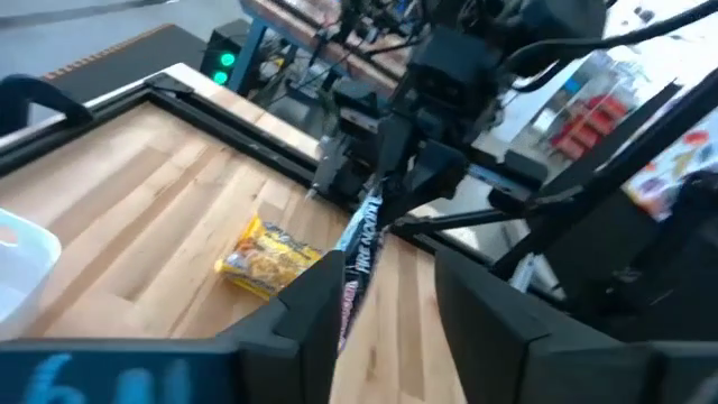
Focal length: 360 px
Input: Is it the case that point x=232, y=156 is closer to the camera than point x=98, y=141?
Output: no
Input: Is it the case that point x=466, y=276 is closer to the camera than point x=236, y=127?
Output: yes
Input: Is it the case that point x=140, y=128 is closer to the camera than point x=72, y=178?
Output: no
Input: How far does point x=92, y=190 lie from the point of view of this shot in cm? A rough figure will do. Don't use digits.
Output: forty-two centimetres
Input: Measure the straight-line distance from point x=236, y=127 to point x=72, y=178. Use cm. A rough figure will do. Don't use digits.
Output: twenty-nine centimetres
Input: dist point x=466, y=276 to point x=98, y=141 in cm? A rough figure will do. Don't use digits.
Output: fifty-five centimetres
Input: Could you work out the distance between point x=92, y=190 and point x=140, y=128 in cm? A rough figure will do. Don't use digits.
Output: sixteen centimetres
